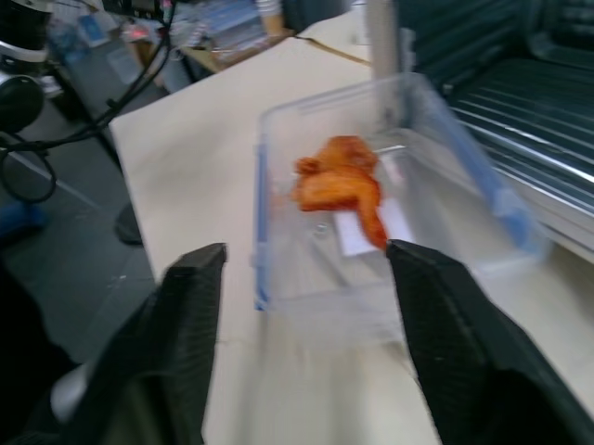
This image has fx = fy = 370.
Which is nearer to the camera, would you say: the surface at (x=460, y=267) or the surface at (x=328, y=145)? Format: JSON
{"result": "surface at (x=460, y=267)"}

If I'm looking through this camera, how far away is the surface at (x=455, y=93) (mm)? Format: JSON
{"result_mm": 362}

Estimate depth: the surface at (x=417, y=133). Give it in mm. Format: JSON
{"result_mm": 341}

